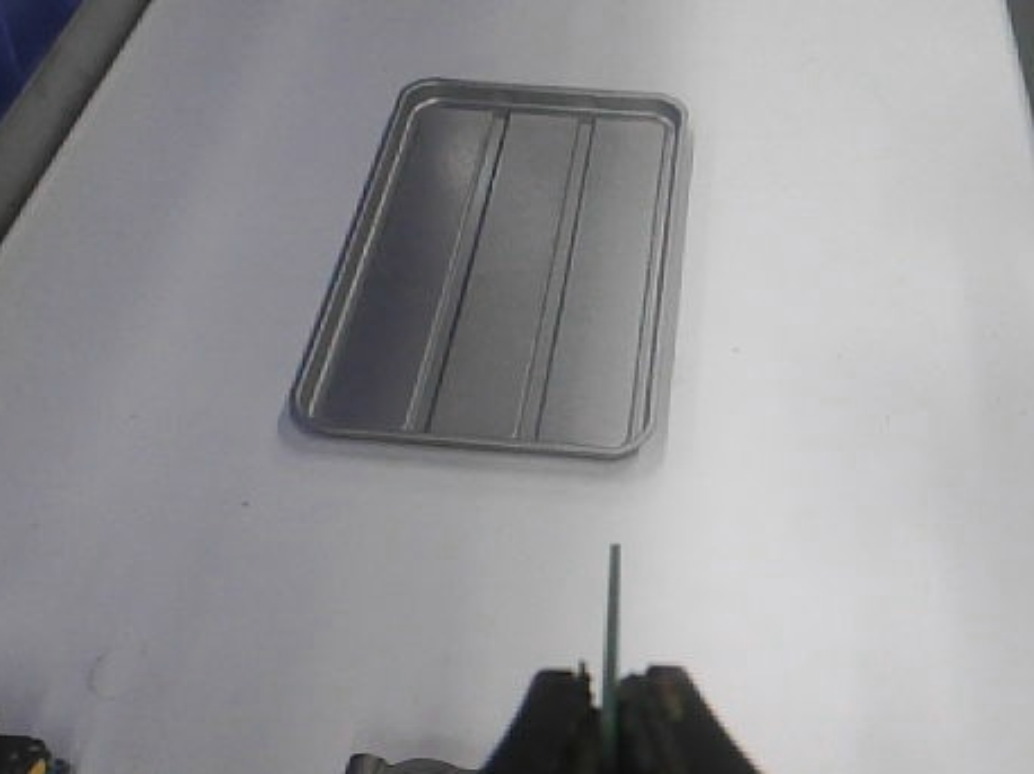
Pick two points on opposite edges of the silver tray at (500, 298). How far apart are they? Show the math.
Actual size ≈ 14.8 cm
Edges: (341, 253), (672, 279)
Size in pixels = √((672 − 341)² + (279 − 253)²) = 332 px
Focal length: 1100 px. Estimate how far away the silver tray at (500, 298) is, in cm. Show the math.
Depth = focal length × actual size ÷ size in pixels = 1100 × 14.8 ÷ 332 = 49.0 cm
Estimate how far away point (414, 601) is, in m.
0.397
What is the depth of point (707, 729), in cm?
10.7
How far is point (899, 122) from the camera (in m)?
0.567
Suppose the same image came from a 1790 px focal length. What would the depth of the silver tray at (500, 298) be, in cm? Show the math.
Depth = focal length × actual size ÷ size in pixels = 1790 × 14.8 ÷ 332 = 79.8 cm
